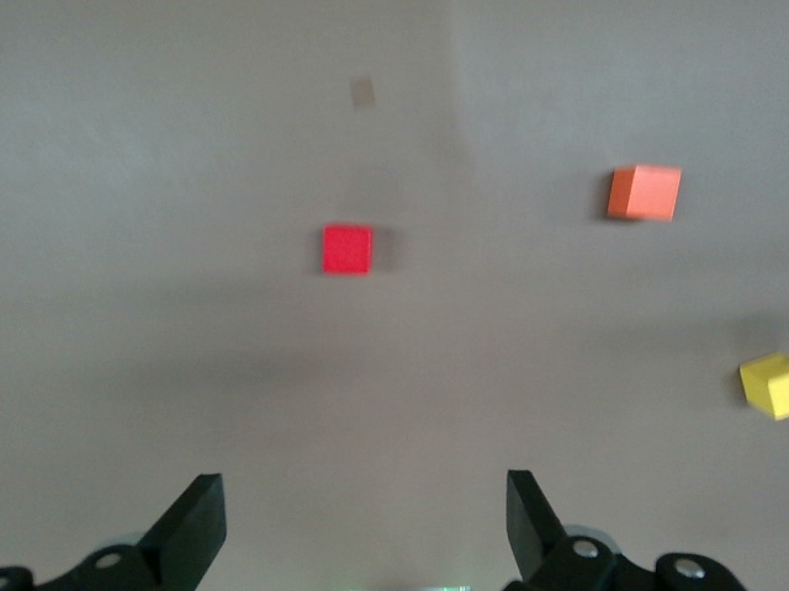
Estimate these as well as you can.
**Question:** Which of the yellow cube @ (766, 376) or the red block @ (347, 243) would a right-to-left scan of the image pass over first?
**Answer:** The yellow cube.

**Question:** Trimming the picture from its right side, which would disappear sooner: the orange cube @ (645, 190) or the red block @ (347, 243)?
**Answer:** The orange cube.

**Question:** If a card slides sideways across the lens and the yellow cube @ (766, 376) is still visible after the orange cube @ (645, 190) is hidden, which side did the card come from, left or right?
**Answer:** Left.

